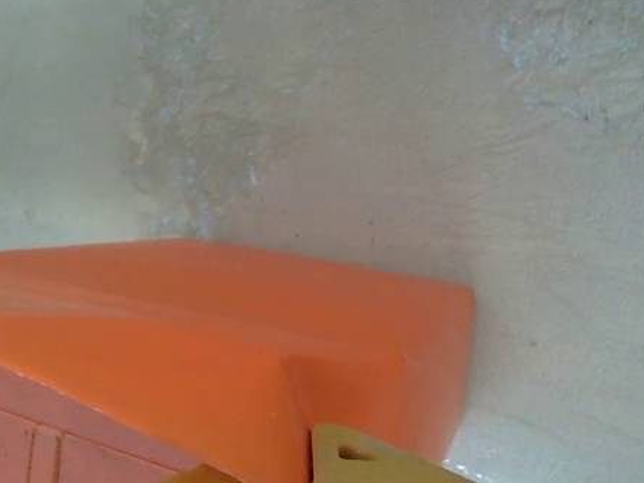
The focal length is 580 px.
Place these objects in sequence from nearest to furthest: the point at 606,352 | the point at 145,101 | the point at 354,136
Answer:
1. the point at 606,352
2. the point at 354,136
3. the point at 145,101

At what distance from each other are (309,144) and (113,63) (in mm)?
131

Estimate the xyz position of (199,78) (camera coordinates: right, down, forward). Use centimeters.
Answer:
(-6.6, -8.7, 30.8)

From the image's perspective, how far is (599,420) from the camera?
24.7 cm

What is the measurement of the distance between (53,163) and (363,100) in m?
0.195

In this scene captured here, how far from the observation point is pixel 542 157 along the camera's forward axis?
0.251m

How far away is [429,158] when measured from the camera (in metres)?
0.268

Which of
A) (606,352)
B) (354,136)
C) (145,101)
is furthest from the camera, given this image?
(145,101)

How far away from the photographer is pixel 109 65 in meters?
0.328

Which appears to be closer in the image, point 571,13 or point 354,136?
point 571,13

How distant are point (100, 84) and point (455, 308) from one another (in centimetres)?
23.9

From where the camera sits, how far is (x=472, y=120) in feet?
0.856

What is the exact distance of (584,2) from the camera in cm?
24.4

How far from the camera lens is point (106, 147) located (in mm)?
330

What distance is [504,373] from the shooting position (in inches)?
10.22

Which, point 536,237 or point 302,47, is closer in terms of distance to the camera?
point 536,237

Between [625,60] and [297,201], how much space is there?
0.157 m

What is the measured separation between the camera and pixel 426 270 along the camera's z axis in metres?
0.270

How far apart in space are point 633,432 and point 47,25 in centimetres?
37.6

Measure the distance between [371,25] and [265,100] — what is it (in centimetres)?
6.4

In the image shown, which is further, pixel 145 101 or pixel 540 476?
pixel 145 101

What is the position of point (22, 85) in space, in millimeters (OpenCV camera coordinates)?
(-185, -96, 351)

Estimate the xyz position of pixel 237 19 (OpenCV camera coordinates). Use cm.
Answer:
(-4.4, -11.5, 29.9)
